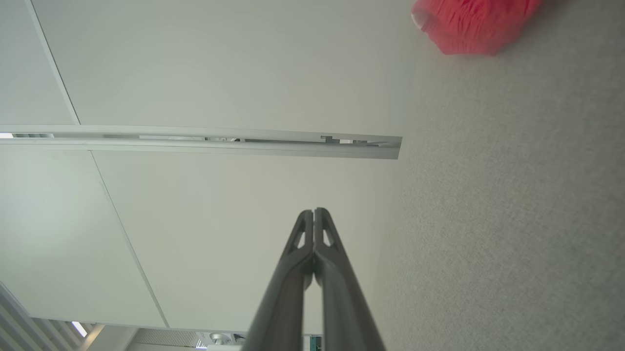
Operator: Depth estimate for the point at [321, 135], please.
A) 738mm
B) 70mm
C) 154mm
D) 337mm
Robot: A) 738mm
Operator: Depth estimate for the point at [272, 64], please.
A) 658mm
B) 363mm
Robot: A) 658mm
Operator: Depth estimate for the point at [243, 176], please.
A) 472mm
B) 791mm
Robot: B) 791mm
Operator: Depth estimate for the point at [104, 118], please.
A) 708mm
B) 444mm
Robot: A) 708mm
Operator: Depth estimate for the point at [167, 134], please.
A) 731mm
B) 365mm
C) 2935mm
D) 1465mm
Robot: A) 731mm
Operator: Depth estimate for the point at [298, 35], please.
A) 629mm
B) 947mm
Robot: A) 629mm
